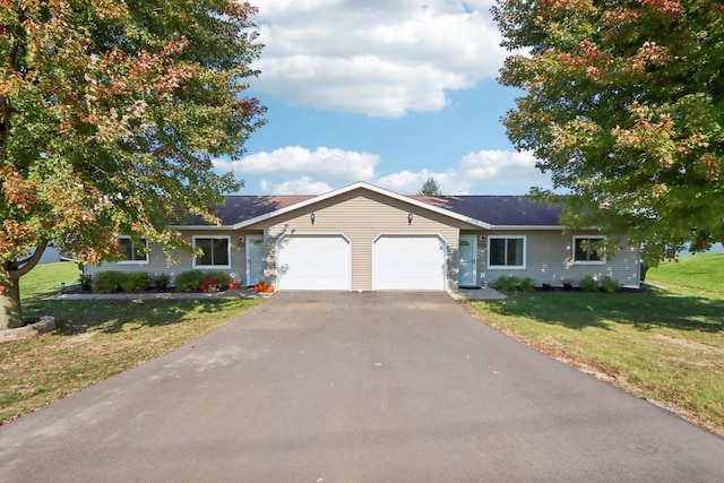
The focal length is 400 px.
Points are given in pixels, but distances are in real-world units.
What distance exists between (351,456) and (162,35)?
1014 cm

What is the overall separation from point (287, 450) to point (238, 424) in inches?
32.8

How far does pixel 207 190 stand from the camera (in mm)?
10086

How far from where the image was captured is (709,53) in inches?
280

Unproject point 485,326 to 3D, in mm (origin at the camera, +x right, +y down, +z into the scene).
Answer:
(2853, 1954, 9195)

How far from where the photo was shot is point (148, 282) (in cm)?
1579

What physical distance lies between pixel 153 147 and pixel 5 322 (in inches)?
195

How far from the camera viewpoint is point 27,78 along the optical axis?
7023 mm

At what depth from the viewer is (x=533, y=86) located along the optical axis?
904 cm

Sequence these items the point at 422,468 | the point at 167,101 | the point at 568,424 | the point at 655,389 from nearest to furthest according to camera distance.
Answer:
the point at 422,468
the point at 568,424
the point at 655,389
the point at 167,101

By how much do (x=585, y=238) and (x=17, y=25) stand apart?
59.0ft

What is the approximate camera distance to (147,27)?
9.20 m

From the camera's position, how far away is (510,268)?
53.2 ft

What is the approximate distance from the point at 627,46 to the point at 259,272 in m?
13.6

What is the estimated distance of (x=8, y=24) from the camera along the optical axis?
6.85 meters

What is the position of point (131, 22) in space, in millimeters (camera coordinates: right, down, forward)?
(-4905, -4676, 8508)

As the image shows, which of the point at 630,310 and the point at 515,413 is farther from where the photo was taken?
the point at 630,310

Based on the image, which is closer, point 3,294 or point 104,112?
point 104,112

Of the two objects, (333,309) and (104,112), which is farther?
(333,309)

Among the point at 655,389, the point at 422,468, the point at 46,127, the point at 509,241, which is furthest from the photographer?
the point at 509,241

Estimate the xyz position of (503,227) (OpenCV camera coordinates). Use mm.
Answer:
(5519, -528, 15523)

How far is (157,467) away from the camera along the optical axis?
134 inches

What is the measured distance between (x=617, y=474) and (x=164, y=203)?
9.15 metres
